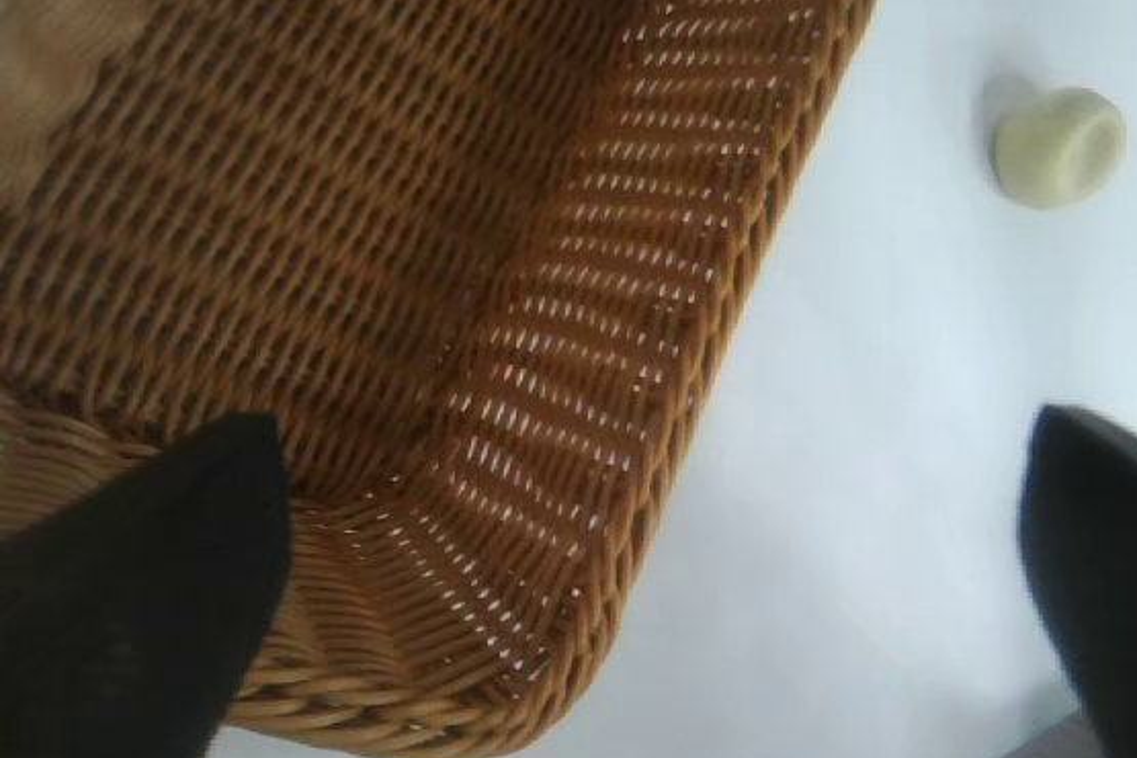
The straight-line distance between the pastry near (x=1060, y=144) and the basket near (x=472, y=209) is 0.278 metres.
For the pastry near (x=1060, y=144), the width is 0.059 metres.
